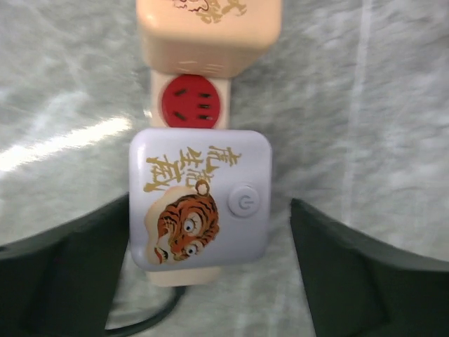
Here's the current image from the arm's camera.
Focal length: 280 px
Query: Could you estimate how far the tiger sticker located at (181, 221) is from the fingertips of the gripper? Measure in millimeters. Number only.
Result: 43
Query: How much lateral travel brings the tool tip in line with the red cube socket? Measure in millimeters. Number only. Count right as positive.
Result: -14
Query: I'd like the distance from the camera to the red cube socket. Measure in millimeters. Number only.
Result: 161
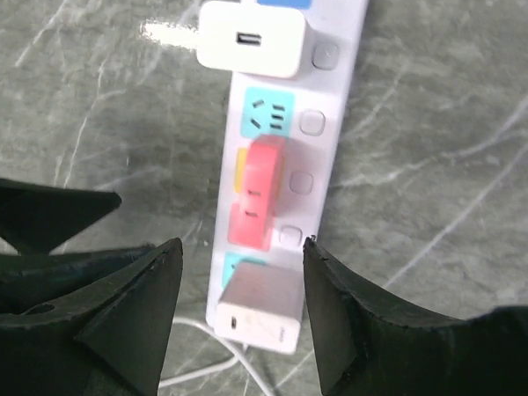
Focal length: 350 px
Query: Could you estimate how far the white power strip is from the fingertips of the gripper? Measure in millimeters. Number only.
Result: 120
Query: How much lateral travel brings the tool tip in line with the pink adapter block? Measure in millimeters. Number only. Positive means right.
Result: 5
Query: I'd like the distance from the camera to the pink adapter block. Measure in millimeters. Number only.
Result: 198
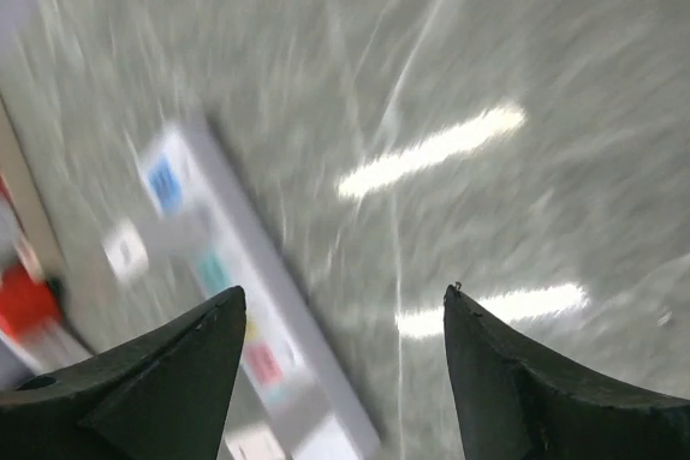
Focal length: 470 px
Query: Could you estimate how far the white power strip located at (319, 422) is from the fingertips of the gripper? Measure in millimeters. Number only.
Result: 246
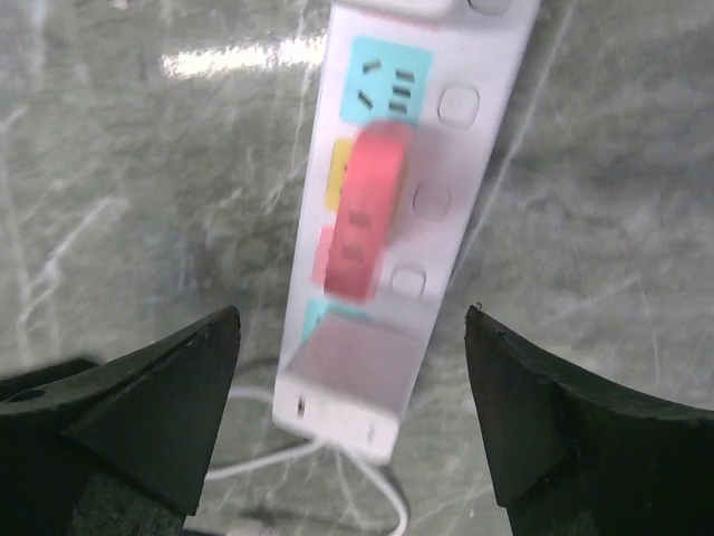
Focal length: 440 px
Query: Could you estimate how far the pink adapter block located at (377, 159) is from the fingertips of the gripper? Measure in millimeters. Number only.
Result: 54
